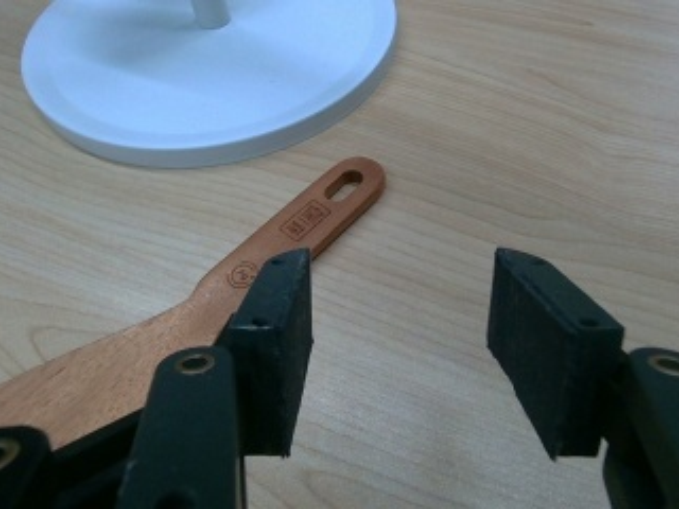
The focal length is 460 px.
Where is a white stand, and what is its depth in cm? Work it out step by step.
Location: (177, 83)
Edges: (26, 83), (376, 83)
Size in the image = 376 - 26 = 350 px
Physical size: about 18.0 cm
Distance from the camera = focal length * physical size / size in the image = 460 * 18.0 / 350 = 23.7 cm
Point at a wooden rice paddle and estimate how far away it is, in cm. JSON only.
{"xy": [83, 389], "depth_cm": 15.3}
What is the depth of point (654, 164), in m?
0.209
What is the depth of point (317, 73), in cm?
23.3
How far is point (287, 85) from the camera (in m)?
0.229
